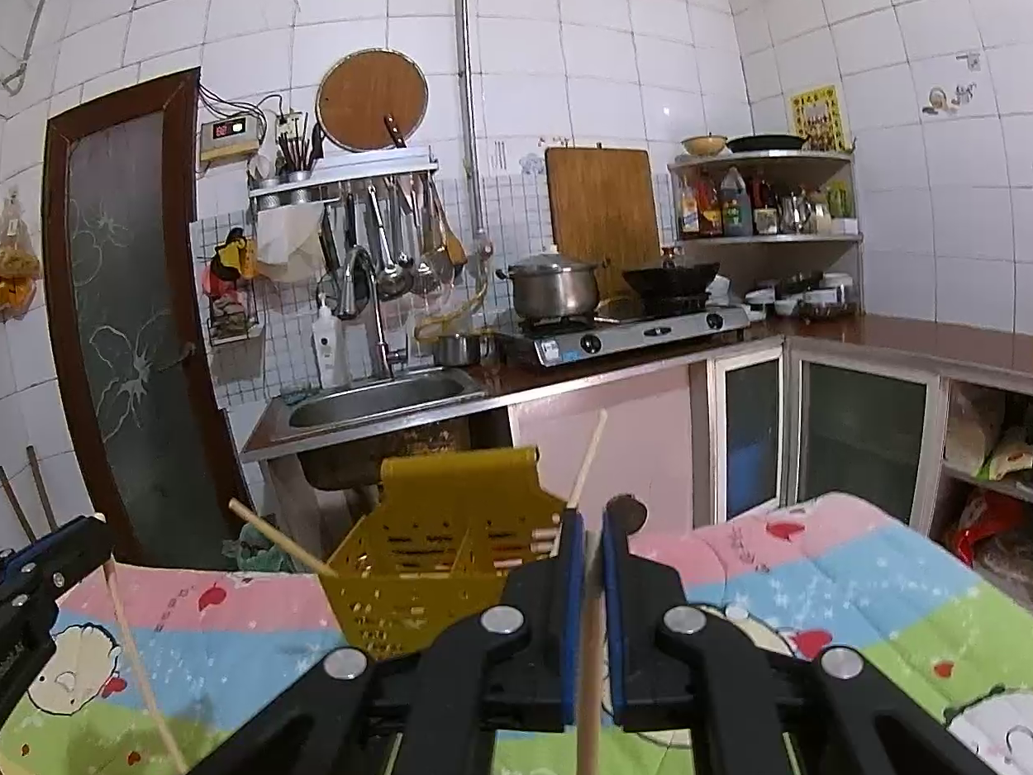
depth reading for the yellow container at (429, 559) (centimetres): 33.0
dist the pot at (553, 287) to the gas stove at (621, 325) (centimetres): 21.4
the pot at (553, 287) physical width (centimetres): 23.6
